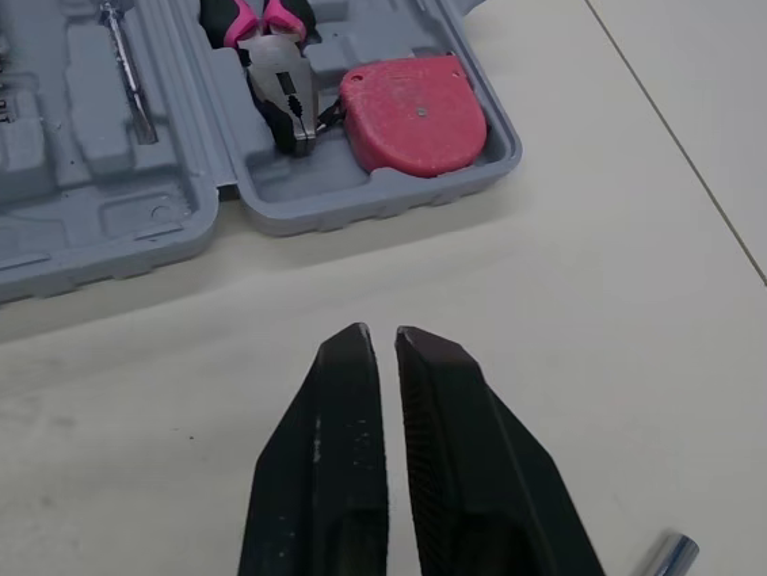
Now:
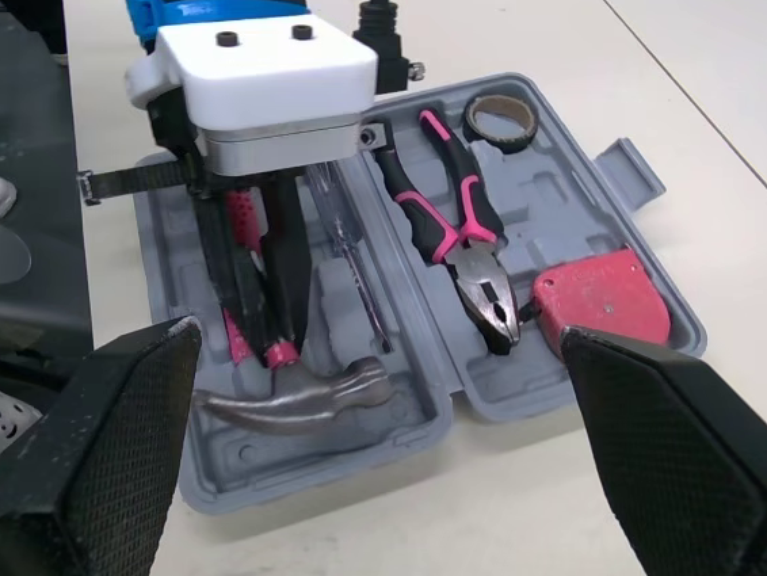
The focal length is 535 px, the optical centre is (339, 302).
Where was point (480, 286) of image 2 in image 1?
[275, 76]
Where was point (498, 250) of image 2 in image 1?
[305, 43]
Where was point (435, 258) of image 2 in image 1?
[226, 41]
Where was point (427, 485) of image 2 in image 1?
[188, 301]
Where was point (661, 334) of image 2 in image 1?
[475, 144]
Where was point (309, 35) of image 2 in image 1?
out of view
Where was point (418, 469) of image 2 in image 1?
[178, 283]
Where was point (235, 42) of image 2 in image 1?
out of view
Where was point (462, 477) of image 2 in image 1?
[234, 294]
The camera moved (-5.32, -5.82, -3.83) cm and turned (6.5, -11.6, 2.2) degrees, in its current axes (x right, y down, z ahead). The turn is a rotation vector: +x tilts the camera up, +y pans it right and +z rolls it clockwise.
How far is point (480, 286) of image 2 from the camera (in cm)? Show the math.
Same point in image 1: (275, 76)
Lens distortion: small
Corrected for the turn = (275, 76) rotated by (-6.5, 11.6, -2.2) degrees = (377, 146)
Shift in y = 146 - 286 = -140 px
Pixels from centre = 146 - 302 = -156 px
Depth = (focal length × move down - pixels from centre × move ahead) / shift = (535 × (-5.82) - (-156) × (-3.83)) / (-140) = (-3113.7 - 597.48) / (-140) = -3711.18 / (-140) = 26.5 cm
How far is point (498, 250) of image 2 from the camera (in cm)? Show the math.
Same point in image 1: (305, 43)
Lens distortion: small
Corrected for the turn = (305, 43) rotated by (-6.5, 11.6, -2.2) degrees = (405, 113)
Shift in y = 113 - 250 = -137 px
Pixels from centre = 113 - 302 = -189 px
Depth = (focal length × move down - pixels from centre × move ahead) / shift = (535 × (-5.82) - (-189) × (-3.83)) / (-137) = (-3113.7 - 723.87) / (-137) = -3837.57 / (-137) = 28.0 cm
